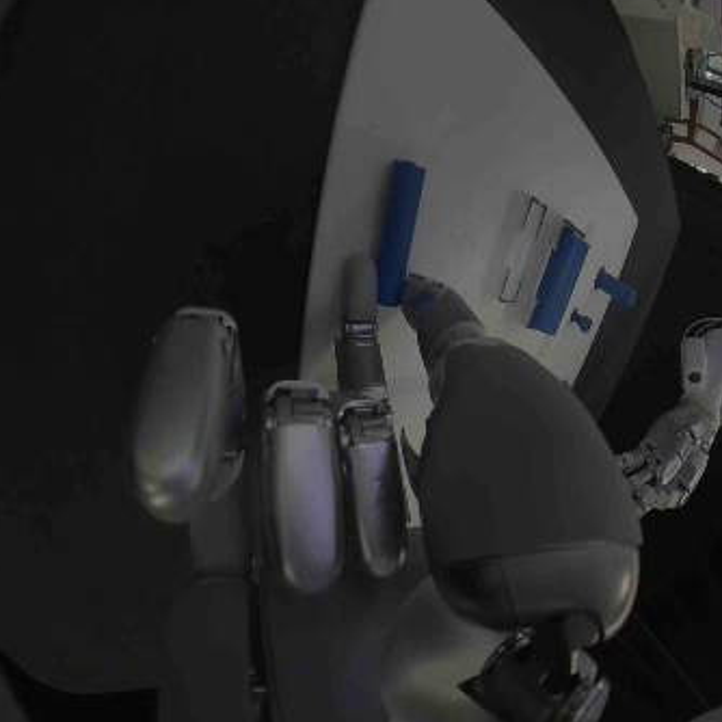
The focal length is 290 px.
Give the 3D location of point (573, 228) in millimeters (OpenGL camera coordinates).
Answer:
(141, 74, -154)

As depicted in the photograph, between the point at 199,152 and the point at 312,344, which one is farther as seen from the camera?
the point at 312,344

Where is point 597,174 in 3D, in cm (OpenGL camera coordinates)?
(19.2, 12.9, -17.1)

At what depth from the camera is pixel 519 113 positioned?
0.122 m

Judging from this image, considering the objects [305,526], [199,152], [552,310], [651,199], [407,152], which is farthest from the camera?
[651,199]

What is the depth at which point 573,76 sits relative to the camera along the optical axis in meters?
0.122

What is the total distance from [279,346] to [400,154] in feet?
0.285

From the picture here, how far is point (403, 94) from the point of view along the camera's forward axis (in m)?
0.100

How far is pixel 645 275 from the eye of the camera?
0.347 m

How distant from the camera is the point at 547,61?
4.41 inches

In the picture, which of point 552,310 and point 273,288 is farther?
point 552,310

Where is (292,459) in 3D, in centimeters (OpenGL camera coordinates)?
(-1.6, -1.8, -6.7)

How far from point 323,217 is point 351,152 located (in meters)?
0.023

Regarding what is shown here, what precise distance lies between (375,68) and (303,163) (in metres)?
0.041

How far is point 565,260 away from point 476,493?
167mm

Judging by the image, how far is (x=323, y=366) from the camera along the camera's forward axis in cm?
14.3

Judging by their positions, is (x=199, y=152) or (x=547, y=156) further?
(x=547, y=156)

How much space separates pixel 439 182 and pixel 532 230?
0.240ft

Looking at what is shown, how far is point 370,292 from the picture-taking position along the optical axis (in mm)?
123

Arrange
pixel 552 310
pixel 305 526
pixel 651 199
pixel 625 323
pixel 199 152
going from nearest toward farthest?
pixel 305 526
pixel 199 152
pixel 552 310
pixel 651 199
pixel 625 323

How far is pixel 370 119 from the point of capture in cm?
10.1

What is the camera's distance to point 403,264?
0.393 ft

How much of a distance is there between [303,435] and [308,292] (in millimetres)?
68
